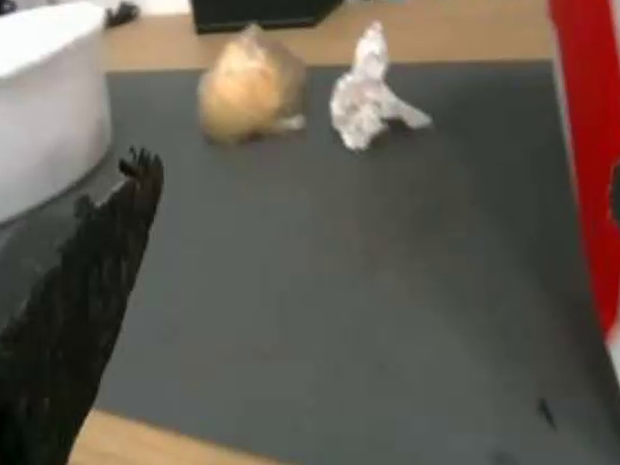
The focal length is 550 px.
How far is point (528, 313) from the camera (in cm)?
26.9
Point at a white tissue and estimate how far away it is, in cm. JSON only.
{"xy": [365, 104], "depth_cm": 44.0}
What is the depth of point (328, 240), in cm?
34.8
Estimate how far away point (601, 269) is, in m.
0.21
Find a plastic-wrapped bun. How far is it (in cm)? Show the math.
Pixel: (253, 87)
Edges: (200, 84), (303, 84)
Apparent size = 303 - 200 = 103 px
True size: about 9.1 cm
Depth = focal length * true size / apparent size = 550 * 9.1 / 103 = 48.6 cm
